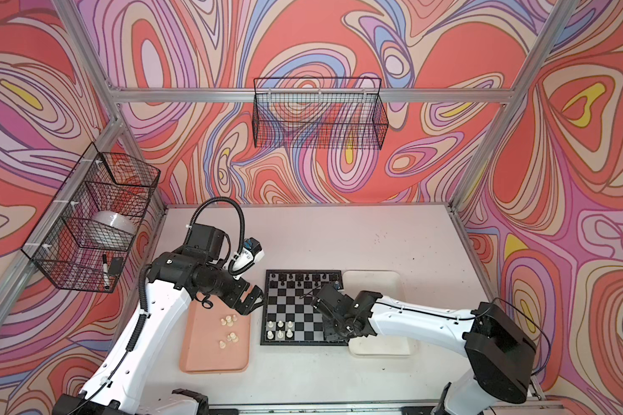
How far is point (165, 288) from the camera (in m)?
0.484
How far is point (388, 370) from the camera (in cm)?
83.9
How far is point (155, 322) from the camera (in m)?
0.449
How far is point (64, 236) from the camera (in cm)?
70.8
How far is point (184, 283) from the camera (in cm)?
48.8
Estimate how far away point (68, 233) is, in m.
0.716
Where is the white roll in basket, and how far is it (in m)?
(104, 228), 0.706 m
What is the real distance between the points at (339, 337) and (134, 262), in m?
0.754
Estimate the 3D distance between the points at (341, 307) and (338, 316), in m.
0.021
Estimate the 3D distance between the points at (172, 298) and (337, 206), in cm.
90.4
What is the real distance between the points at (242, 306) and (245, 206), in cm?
68.1
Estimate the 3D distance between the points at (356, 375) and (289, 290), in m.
0.309
